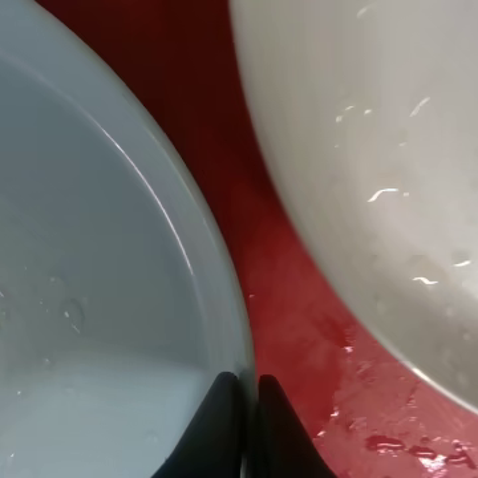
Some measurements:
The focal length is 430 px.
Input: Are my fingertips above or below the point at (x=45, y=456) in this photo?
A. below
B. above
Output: B
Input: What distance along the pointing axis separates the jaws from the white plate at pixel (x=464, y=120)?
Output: 17 mm
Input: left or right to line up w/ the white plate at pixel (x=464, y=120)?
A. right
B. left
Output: A
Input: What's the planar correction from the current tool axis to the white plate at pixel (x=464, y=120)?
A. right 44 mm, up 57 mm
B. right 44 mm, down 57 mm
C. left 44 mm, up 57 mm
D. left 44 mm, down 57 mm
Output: A
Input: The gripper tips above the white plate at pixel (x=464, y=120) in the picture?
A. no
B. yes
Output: A
